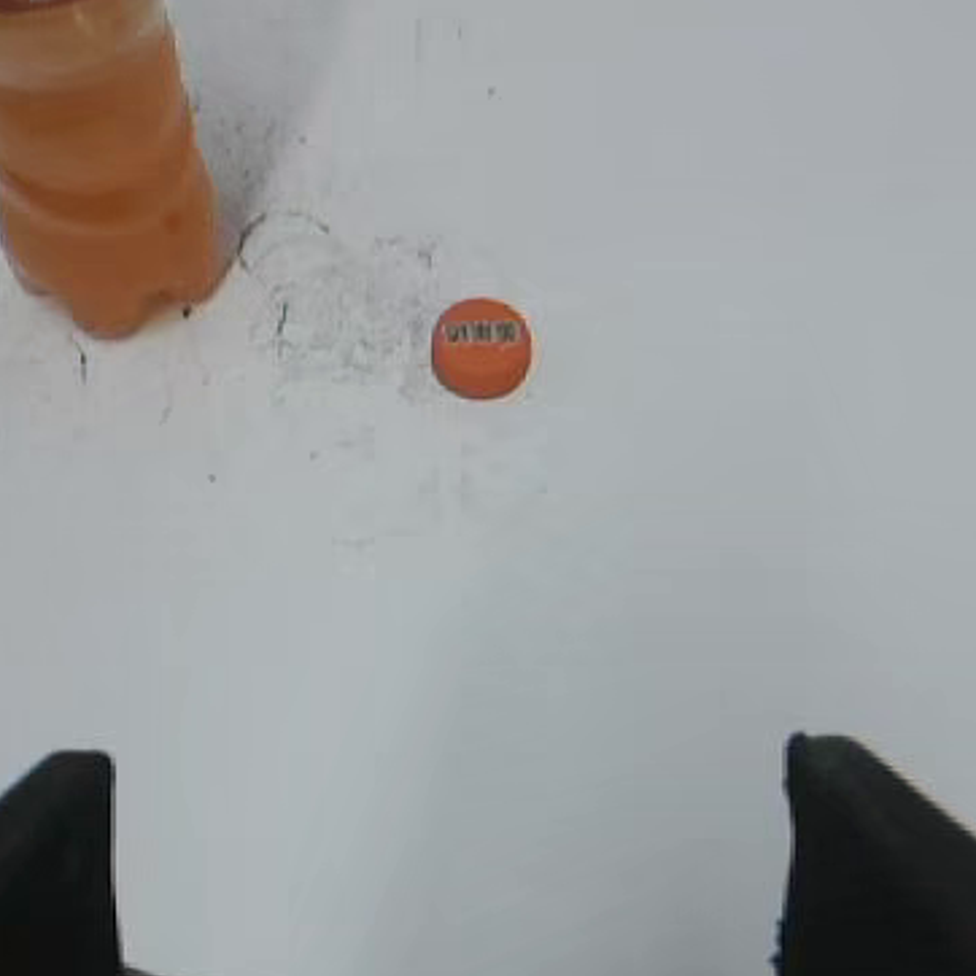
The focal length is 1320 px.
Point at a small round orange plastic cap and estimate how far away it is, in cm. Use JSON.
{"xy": [481, 341], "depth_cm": 37.2}
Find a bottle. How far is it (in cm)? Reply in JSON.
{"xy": [63, 63], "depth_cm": 30.1}
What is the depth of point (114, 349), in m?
0.38
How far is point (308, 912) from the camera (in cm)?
30.6
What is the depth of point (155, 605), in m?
0.34
